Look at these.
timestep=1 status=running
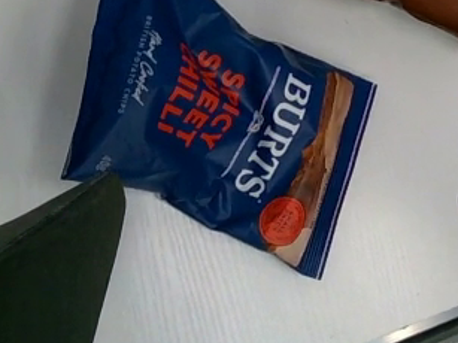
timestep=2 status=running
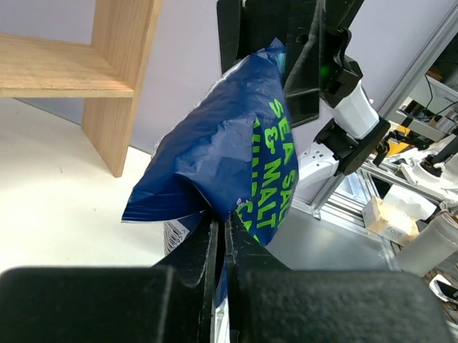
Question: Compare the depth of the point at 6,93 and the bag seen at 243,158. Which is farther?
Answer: The point at 6,93

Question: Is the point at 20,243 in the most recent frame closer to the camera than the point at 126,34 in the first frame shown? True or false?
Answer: False

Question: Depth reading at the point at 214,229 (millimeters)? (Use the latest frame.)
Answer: 112 mm

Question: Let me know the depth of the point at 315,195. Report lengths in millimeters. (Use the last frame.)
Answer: 855 mm

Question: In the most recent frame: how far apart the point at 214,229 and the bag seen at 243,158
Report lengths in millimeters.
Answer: 36 mm

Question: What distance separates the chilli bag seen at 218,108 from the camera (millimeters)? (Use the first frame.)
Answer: 322 mm

